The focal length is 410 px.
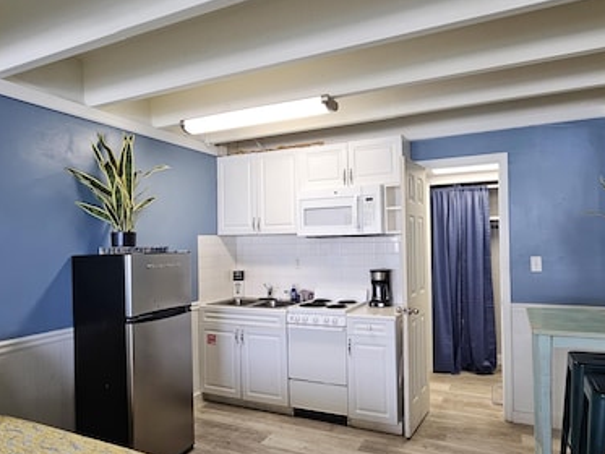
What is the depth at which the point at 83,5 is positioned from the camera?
2075 mm

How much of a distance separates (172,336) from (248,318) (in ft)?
3.02

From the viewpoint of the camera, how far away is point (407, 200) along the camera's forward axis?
3.30 metres

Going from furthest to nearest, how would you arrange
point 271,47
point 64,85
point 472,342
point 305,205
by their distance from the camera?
point 472,342, point 305,205, point 64,85, point 271,47

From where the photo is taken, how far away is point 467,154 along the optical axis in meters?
3.59

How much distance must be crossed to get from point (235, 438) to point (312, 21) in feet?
9.40

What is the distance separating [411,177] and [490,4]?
1.74m

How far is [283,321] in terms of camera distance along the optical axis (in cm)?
347

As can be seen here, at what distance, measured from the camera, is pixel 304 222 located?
358 centimetres

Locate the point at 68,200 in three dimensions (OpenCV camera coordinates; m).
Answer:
(-1.57, -0.18, 2.80)

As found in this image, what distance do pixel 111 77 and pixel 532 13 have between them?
8.58 ft

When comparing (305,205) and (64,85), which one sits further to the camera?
(305,205)

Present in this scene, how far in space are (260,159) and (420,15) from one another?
2222 millimetres

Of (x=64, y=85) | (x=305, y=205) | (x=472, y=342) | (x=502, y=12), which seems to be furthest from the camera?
(x=472, y=342)

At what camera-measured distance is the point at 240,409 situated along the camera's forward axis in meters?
3.64

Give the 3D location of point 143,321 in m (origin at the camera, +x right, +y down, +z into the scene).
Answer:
(-0.99, 0.60, 2.57)

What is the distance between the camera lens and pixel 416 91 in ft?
10.6

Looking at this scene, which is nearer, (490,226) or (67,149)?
(67,149)

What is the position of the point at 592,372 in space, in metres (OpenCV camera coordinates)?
(1.52, 0.76, 2.11)

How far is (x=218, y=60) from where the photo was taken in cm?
247

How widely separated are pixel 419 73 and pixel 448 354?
3.24 metres

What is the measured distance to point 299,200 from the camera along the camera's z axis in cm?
361

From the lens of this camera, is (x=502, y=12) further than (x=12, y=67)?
No
